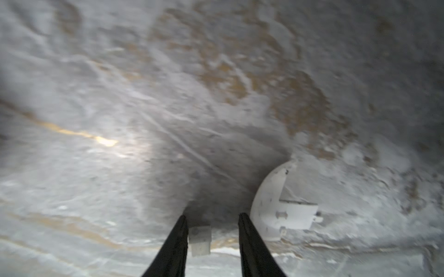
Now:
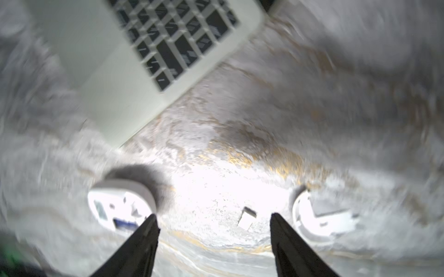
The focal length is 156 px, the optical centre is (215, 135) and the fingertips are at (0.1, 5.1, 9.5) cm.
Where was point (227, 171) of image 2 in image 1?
[190, 101]
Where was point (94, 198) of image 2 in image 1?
out of view
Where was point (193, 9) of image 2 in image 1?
out of view
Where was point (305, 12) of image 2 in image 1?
out of view
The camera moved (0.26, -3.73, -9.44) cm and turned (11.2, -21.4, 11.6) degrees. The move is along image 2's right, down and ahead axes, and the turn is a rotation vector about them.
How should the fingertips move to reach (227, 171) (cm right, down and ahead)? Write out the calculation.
In image 1: (190, 101)
Lens distortion: small, but non-square pixels can throw off triangulation
Estimated depth: about 17.2 cm
Right of the camera: about 1.3 cm
Down from the camera: about 3.6 cm
Offset = (right, down, depth) - fingertips = (1.3, 3.6, 17.2) - (0.1, 5.1, 9.5) = (1.2, -1.5, 7.7) cm
If I closed now, would that point be between the fingertips? no
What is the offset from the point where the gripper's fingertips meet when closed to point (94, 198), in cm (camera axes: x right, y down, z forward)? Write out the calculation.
In image 1: out of view, so can't triangulate
Estimated depth: about 17.9 cm
Right of the camera: about -13.9 cm
Down from the camera: about 6.8 cm
Offset = (right, down, depth) - fingertips = (-13.9, 6.8, 17.9) - (0.1, 5.1, 9.5) = (-14.0, 1.7, 8.4) cm
If I closed now, would that point be between the fingertips? no
